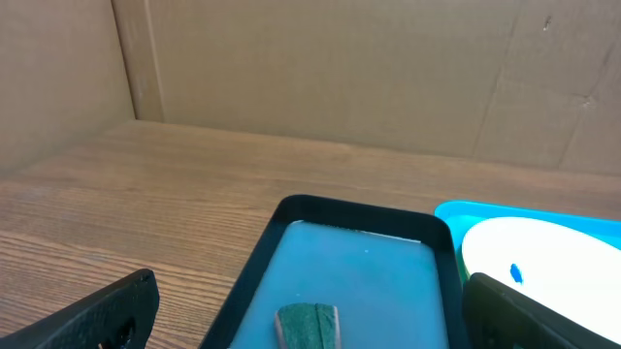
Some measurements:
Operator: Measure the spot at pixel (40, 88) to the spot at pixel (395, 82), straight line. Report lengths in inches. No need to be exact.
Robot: About 24 inches
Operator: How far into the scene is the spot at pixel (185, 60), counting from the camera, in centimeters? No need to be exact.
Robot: About 64 centimeters
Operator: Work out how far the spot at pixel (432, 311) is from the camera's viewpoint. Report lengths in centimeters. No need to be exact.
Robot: About 28 centimeters
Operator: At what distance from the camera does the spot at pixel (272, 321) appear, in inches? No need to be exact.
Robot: About 11 inches
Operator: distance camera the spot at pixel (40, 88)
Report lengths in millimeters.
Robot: About 528 millimeters
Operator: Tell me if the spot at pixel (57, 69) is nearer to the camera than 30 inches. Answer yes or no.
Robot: Yes
